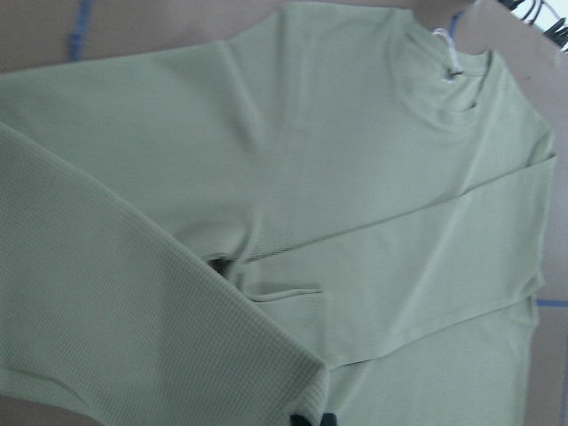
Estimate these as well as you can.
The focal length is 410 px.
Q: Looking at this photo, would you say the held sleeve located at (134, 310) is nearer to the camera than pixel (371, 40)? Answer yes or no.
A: Yes.
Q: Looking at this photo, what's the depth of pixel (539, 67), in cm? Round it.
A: 62 cm.
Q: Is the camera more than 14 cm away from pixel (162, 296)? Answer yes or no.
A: Yes.
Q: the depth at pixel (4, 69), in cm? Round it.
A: 26 cm.
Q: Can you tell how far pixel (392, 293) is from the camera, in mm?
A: 443 mm.
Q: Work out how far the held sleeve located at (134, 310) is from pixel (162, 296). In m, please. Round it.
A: 0.02 m.
